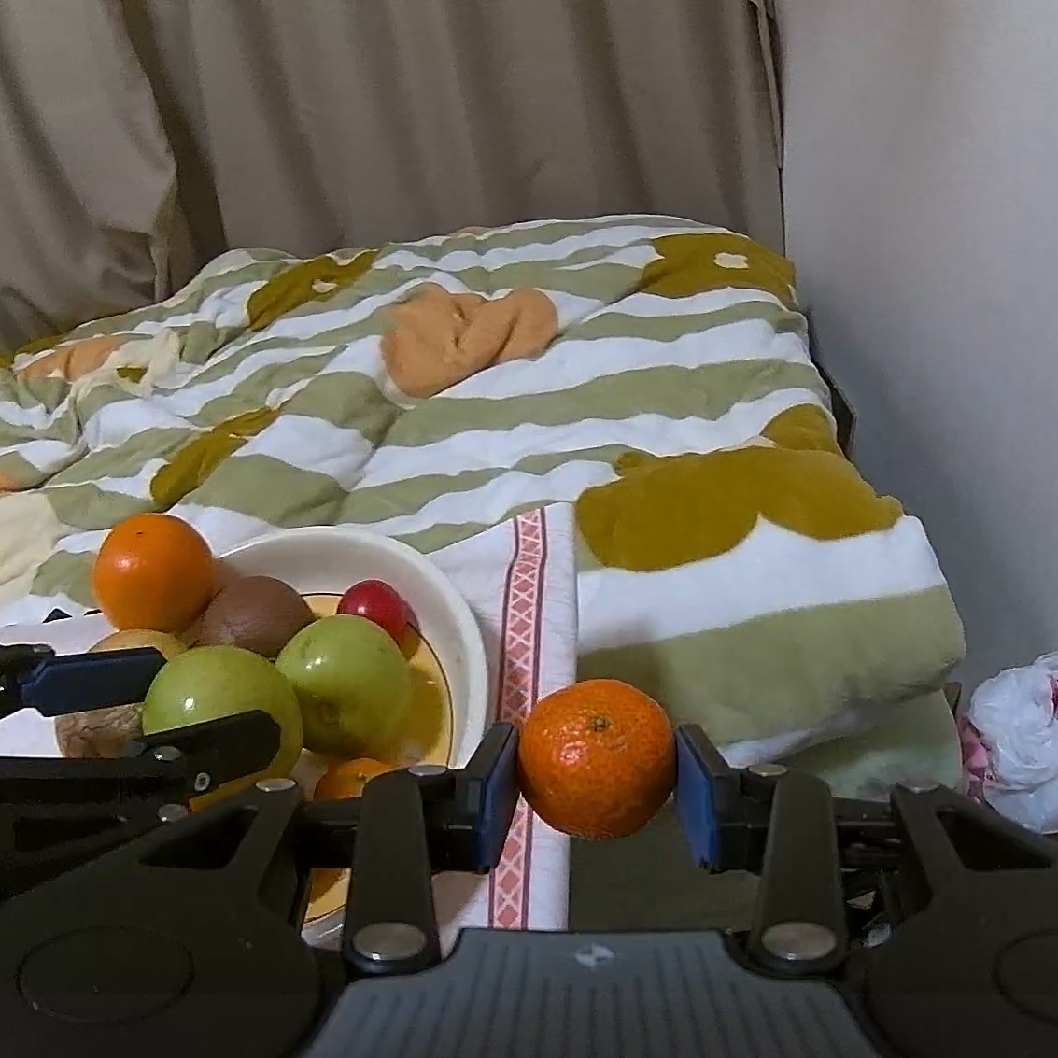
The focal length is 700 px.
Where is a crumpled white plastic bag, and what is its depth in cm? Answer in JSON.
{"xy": [1040, 739], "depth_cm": 49.4}
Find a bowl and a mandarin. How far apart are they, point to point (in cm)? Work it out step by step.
Bowl: at (461, 627), depth: about 26.2 cm
Mandarin: at (597, 771), depth: about 12.7 cm
Offset in the image plane: about 5.4 cm
Depth offset = 26.2 - 12.7 = 13.5 cm
Straight-line distance = sqrt(offset in the image plane^2 + depth offset^2) = sqrt(5.4^2 + 13.5^2) = 14.5 cm
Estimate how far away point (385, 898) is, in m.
0.066
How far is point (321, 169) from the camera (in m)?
1.118
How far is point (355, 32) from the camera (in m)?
0.901
